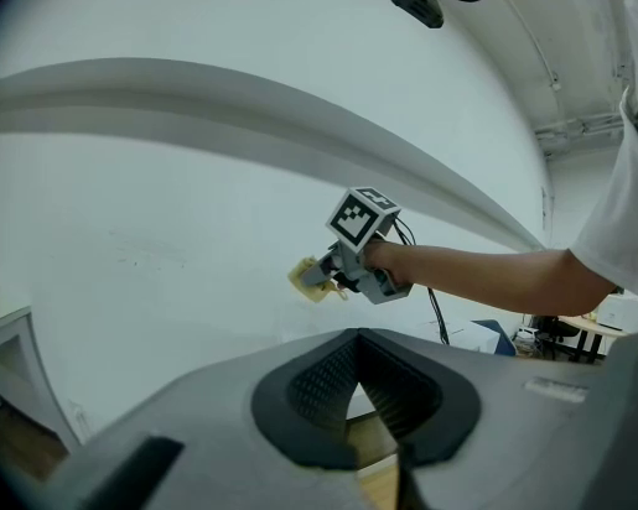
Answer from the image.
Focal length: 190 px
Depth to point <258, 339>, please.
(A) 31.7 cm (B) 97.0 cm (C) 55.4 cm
C
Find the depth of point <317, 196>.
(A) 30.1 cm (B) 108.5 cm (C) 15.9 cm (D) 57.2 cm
D
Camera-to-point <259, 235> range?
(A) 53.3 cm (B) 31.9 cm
A
